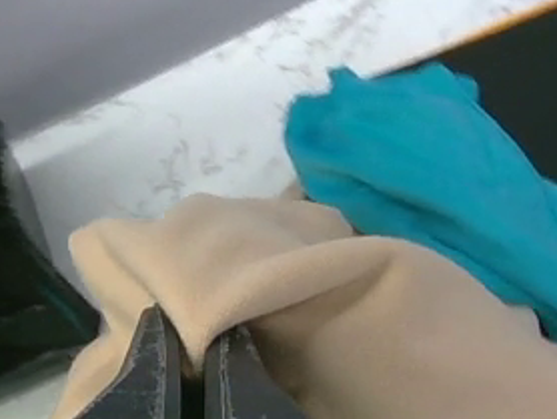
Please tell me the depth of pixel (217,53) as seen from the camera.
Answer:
Approximately 0.661 meters
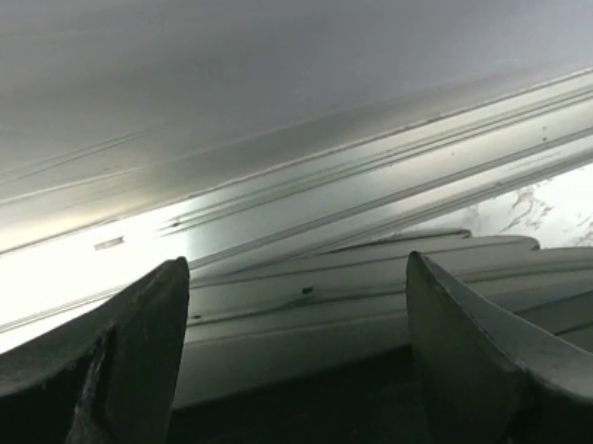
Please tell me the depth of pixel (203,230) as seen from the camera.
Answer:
Approximately 0.318 meters
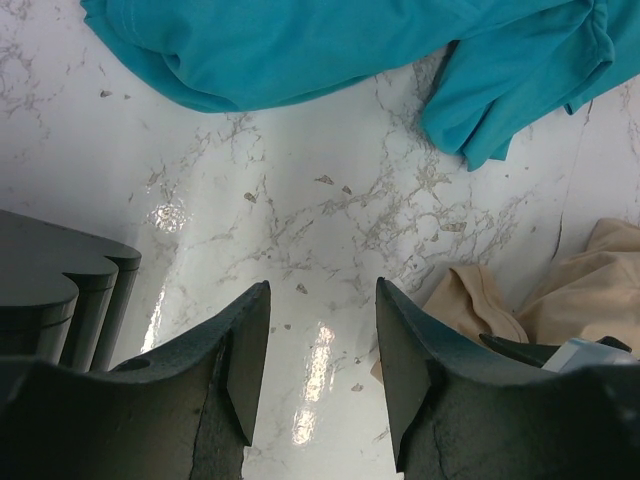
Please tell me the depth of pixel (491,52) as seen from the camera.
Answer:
Approximately 0.296 meters
